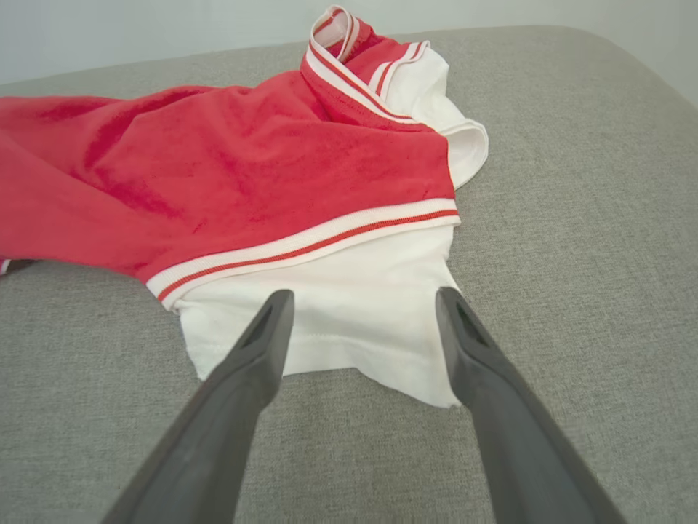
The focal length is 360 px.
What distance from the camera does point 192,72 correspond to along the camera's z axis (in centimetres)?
34.2

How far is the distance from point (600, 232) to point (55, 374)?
0.291 meters

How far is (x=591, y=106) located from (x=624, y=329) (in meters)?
0.195

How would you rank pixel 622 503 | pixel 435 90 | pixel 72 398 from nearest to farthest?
pixel 622 503 < pixel 72 398 < pixel 435 90

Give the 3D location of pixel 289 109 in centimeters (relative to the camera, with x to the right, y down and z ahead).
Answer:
(-3.4, -8.8, 21.6)

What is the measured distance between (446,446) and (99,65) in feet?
2.248

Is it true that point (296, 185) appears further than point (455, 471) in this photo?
Yes

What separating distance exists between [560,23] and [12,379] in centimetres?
71.1

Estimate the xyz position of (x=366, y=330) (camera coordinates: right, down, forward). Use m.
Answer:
(0.008, 0.030, 0.154)

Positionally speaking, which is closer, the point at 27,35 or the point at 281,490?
the point at 281,490

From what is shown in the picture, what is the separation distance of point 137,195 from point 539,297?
220 mm

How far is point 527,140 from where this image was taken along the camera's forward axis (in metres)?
0.241

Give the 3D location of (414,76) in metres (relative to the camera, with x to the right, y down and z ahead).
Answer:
(0.048, -0.134, 0.263)

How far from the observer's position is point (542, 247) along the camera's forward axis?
0.188 m

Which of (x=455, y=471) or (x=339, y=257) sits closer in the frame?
(x=455, y=471)

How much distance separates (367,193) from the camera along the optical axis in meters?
0.192

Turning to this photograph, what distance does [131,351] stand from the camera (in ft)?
0.574

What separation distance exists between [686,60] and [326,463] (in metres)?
0.802

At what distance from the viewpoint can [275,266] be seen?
17.8cm

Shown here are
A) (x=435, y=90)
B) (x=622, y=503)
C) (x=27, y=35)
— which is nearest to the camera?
(x=622, y=503)

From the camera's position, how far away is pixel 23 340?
7.19 inches

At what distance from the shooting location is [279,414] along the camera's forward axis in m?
0.154

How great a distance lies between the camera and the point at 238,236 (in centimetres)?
18.8
